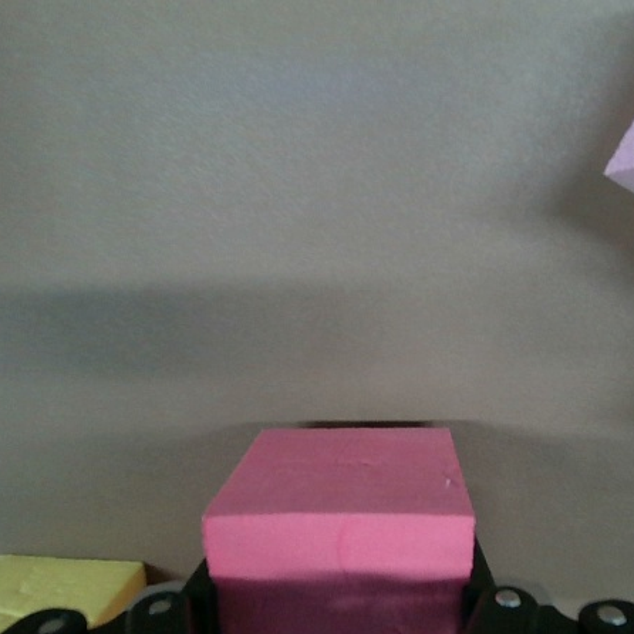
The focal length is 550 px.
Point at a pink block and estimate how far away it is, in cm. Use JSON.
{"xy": [340, 529], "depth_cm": 11.4}
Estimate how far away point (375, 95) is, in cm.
16.4
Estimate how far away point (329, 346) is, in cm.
18.3
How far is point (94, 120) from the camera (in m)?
0.17
